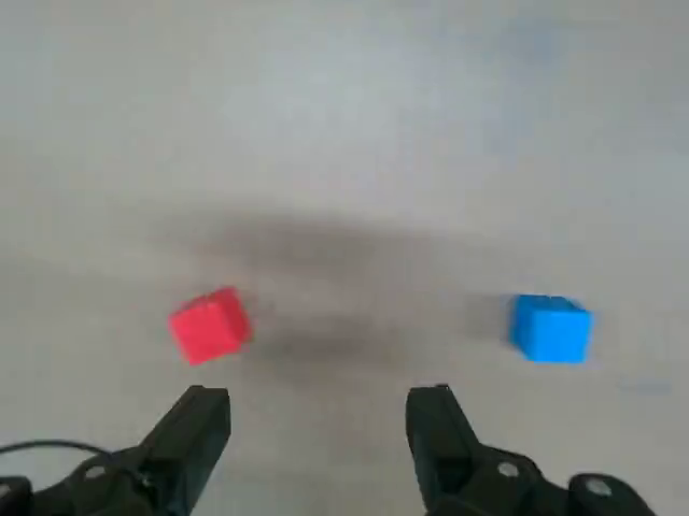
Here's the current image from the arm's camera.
- distance from camera to pixel (631, 48)? Use centimetres. Round it.
- about 25 centimeters
- What's the distance to the red block at (211, 325) from the camera position? Use centimetres. Round it.
- about 26 centimeters
- The blue block at (549, 329) is how far from the camera? Use centimetres. Round it.
- about 26 centimeters
- Verify: pixel (255, 453) has smaller depth from the camera than pixel (464, 106).
- no
- Find the distance between pixel (427, 255) and the camera. Use centimetres. Round it.
- about 28 centimeters
- How far back from the lens is pixel (500, 291)? Use centimetres. Round it.
- about 29 centimeters
- Looking at this photo, what's the depth of pixel (145, 340)? Use centimetres. Round it.
- about 29 centimeters
